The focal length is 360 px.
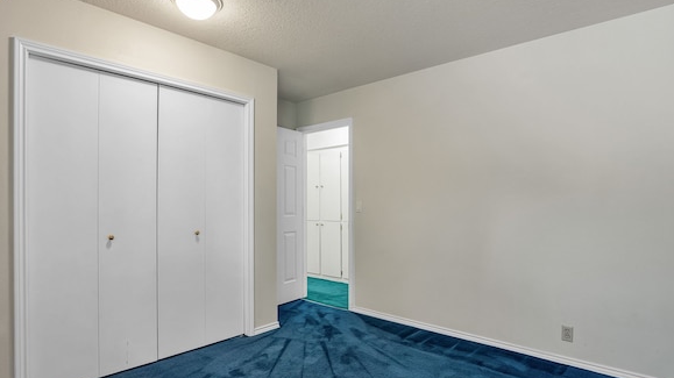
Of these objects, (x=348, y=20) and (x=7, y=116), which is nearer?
(x=7, y=116)

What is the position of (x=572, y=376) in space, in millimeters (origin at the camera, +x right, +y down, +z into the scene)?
(1610, 1285, 2505)

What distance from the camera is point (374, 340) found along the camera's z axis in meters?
3.12

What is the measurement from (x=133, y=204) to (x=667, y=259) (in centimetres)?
363

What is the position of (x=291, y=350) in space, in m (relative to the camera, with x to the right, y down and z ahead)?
(-0.36, 1.29, 2.86)

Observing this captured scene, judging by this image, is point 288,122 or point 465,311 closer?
point 465,311

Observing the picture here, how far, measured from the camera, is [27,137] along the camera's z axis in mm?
2087

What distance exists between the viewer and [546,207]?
2821 millimetres

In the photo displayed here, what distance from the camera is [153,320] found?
263cm

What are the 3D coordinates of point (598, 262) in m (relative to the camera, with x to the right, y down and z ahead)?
(1.86, 0.52, 2.61)

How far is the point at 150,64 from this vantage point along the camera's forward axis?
103 inches

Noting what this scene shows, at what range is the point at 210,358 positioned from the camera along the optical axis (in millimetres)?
2703

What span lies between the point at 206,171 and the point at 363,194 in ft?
5.59

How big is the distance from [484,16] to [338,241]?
365 centimetres

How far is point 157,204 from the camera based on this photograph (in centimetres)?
268

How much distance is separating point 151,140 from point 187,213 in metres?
0.62

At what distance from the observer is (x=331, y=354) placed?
2.81 meters

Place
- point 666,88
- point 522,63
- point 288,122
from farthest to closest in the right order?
point 288,122 > point 522,63 > point 666,88

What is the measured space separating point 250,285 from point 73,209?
1490mm

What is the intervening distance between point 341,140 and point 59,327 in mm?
3955

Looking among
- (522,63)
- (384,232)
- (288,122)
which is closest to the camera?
(522,63)

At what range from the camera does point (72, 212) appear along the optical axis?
2.28 metres

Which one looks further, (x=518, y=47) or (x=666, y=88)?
(x=518, y=47)
